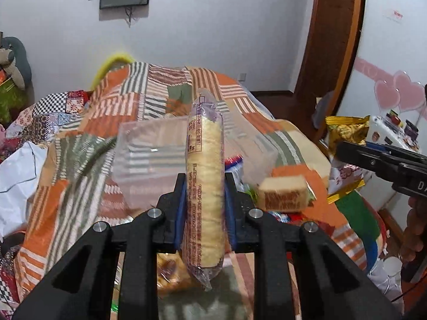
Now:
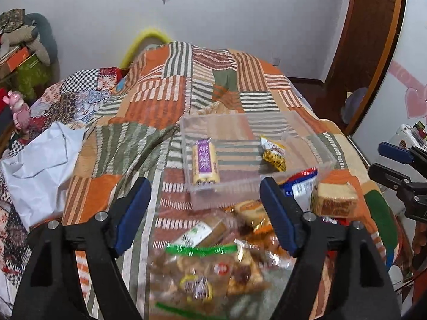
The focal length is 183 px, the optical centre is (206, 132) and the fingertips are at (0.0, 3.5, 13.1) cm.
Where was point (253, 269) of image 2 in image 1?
[179, 264]
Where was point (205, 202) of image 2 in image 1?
[140, 201]
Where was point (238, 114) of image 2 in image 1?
[184, 122]
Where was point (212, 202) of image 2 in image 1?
[146, 200]
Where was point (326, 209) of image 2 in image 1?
[270, 203]
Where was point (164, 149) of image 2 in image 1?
[109, 155]
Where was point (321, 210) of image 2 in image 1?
[266, 205]
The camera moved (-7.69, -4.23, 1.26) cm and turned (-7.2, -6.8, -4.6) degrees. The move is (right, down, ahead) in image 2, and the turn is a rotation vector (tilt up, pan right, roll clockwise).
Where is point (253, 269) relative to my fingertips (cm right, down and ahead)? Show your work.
In image 1: (179, 264)
Lens distortion: too large to triangulate
Depth by eye ≈ 16.8 cm
Right of the camera ≈ 5.7 cm
Down from the camera ≈ 16.5 cm
Offset = (right, down, depth) − fingertips = (5.7, 16.5, 16.8) − (0.0, 3.5, 13.1) = (5.7, 13.0, 3.7) cm
Between the fingers? no
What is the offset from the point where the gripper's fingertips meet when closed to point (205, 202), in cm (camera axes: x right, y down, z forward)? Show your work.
In image 1: (140, 201)
Lens distortion: too large to triangulate
Depth by eye ≈ 25.4 cm
Right of the camera ≈ -0.1 cm
Down from the camera ≈ 10.4 cm
Offset = (right, down, depth) − fingertips = (-0.1, 10.4, 25.4) − (0.0, 3.5, 13.1) = (-0.1, 6.9, 12.3) cm
Between the fingers? no
